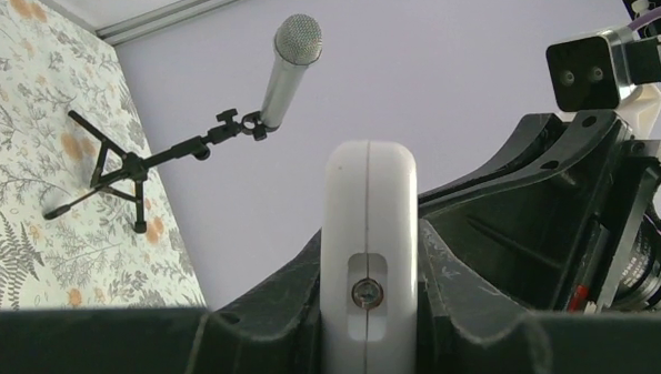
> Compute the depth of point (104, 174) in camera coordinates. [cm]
70.8 cm
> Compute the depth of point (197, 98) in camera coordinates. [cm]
92.6 cm
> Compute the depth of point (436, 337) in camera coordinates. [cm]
8.1 cm
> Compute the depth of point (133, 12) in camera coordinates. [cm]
90.4 cm
